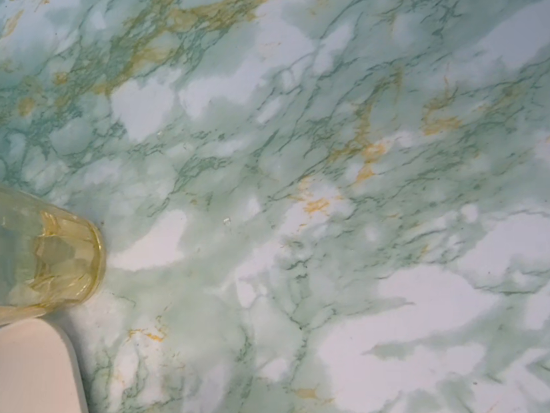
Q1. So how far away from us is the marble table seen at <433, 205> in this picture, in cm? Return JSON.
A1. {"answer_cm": 23.9}

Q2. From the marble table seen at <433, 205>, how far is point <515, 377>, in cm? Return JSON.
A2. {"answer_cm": 8.2}

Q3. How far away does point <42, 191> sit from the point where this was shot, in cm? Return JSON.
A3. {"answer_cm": 30.5}

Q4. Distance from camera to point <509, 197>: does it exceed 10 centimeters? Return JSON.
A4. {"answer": true}

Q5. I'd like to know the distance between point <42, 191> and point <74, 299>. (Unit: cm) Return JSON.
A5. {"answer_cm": 8.6}

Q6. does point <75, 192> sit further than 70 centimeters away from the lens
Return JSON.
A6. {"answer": false}

